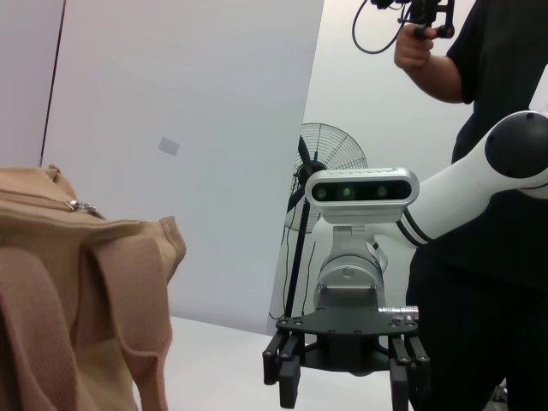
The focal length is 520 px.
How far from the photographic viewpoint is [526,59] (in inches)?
30.92

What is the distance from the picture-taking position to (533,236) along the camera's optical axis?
0.791 metres

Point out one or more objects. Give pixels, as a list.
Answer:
- bag [77,299]
- fan [330,157]
- person [487,126]

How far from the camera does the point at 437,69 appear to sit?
0.964m

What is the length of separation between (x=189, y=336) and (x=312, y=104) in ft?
5.507

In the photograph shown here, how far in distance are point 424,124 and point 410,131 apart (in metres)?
0.064

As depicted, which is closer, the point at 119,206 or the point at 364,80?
the point at 119,206

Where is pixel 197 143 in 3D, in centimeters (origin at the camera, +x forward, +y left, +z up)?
(81.8, 11.1, 10.1)

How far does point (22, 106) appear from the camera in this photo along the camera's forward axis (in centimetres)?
76.5

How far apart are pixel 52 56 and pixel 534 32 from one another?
0.729 meters

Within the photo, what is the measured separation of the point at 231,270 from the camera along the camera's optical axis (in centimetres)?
83.0

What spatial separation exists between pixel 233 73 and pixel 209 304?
14.43 inches

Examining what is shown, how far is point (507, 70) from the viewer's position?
2.674 feet

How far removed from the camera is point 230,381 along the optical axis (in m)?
0.628

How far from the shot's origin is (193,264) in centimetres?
83.0

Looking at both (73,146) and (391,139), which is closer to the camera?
(73,146)

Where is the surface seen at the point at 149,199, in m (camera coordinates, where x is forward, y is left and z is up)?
(0.826, 0.188, 0.014)

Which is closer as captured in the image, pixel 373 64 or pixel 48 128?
pixel 48 128
